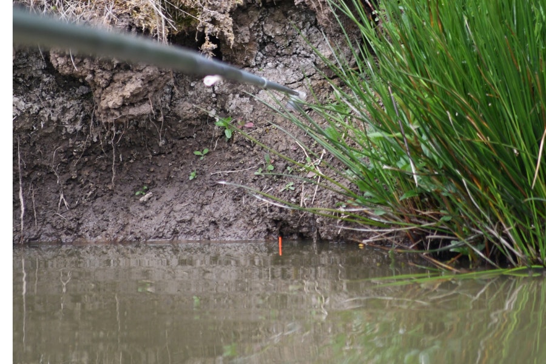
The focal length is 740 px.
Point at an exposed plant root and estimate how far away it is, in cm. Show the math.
Pixel: (20, 193)
Edge pixels: (18, 138), (22, 242)
Span in pixels = √((22 - 18)² + (242 - 138)²) = 104 px
True span ≈ 27.0 cm
Distance = focal length · true span / span in pixels = 740 · 27.0 / 104 = 192.1 cm
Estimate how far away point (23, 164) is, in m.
1.91
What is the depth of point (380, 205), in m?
1.50
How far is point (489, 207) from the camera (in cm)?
133.9
